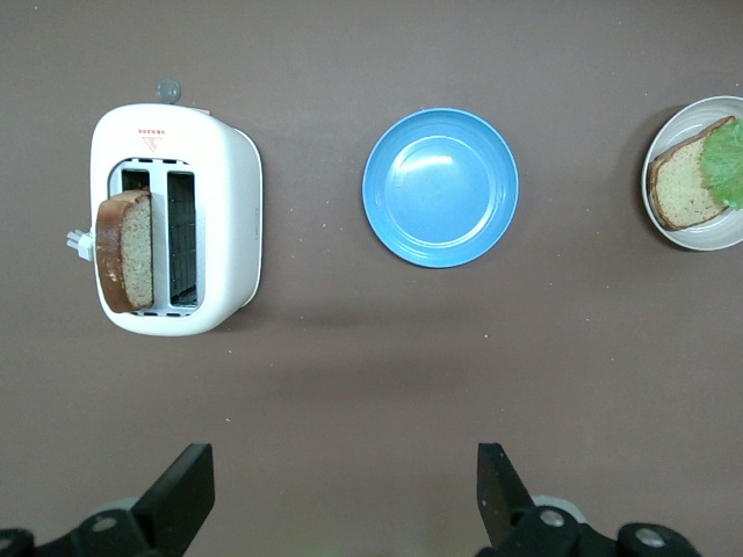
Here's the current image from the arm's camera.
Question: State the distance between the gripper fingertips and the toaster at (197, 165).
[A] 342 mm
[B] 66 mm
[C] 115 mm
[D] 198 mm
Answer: A

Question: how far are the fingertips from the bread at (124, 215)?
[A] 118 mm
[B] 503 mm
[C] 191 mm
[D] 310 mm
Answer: D

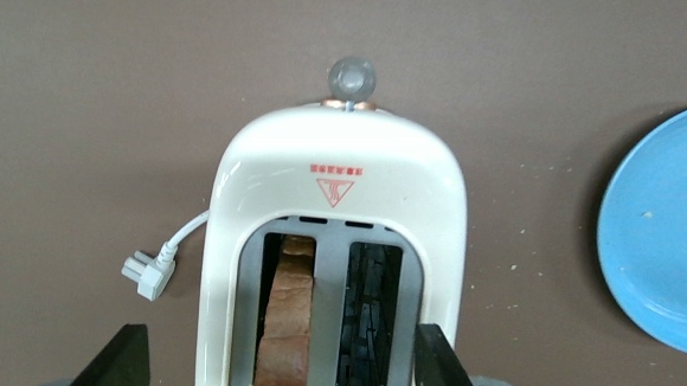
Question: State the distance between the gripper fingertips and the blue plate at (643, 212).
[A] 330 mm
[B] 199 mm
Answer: A

